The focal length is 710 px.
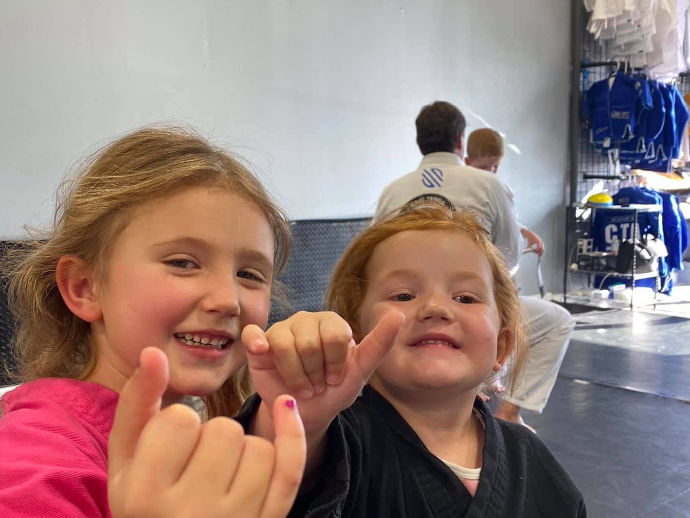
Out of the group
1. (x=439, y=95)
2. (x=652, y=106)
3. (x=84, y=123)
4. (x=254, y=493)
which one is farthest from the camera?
(x=652, y=106)

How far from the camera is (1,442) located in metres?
0.56

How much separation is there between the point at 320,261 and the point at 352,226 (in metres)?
0.37

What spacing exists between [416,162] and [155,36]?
2.03 metres

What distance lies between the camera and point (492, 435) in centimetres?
90

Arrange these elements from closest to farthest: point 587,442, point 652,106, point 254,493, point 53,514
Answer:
1. point 254,493
2. point 53,514
3. point 587,442
4. point 652,106

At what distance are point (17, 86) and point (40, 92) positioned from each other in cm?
10

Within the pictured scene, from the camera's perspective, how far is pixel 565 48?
6260 mm

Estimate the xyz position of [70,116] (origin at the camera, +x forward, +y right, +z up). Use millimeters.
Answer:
(3314, -1288, 665)

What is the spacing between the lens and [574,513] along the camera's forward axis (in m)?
0.87

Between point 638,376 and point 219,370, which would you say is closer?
point 219,370

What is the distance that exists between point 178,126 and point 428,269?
0.37 meters

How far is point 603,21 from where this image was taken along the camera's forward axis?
6.08m

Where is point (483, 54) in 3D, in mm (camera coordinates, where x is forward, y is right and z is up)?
(5497, 1053, 1550)

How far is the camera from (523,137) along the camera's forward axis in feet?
19.4

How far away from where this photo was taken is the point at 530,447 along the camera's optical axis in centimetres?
93

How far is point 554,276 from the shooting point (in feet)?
20.8

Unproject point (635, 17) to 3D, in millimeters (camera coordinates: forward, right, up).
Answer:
(5951, 2377, 1966)

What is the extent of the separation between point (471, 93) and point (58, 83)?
124 inches

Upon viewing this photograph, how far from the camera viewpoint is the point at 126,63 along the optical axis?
348 centimetres

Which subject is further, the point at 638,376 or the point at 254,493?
the point at 638,376

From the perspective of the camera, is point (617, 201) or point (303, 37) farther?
point (617, 201)

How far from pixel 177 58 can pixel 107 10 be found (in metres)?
0.41
